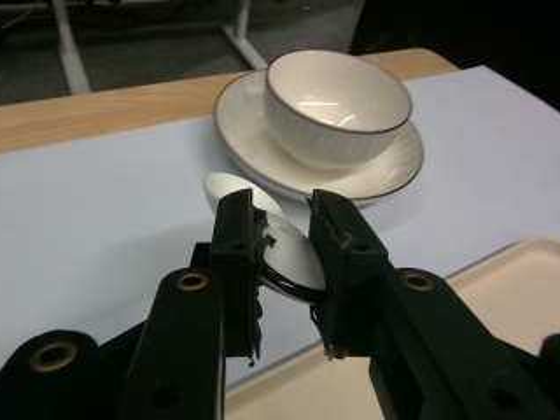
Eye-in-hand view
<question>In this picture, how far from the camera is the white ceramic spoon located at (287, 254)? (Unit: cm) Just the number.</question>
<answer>9.7</answer>
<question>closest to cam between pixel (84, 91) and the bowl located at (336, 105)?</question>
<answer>bowl located at (336, 105)</answer>
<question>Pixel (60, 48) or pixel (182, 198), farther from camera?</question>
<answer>pixel (60, 48)</answer>
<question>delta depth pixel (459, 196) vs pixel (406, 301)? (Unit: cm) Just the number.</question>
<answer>28.3</answer>
